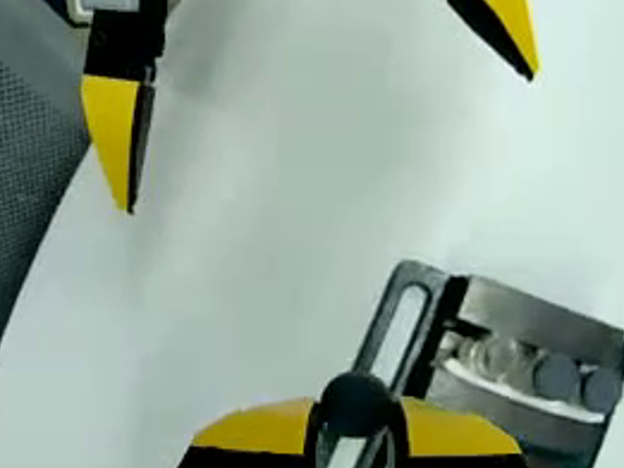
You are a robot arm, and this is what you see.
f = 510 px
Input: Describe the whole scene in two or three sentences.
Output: Yellow-tipped gripper fingers reach over a smooth white surface, with a dark rounded piece between the two yellow tips at the bottom. At the lower right is a grey metal fixture with a slotted bar and a row of small round pieces, some clear and some dark. A dark grey textured material fills the left edge.
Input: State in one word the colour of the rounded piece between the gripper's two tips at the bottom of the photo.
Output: Black
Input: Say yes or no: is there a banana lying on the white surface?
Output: No, there is no banana on the white surface.
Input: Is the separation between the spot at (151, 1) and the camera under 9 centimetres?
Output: No.
